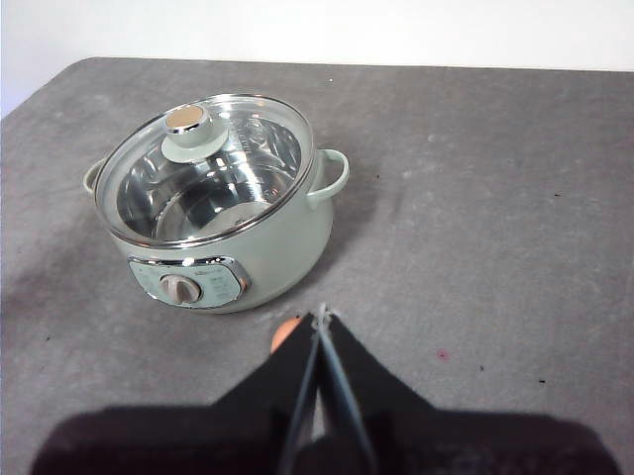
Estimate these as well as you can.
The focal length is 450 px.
Q1. The gripper must shift which way to line up with the pot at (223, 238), left or right?
A1. Left.

Q2. Give the depth of the pot relative to the camera.
A2. Approx. 39.9 cm.

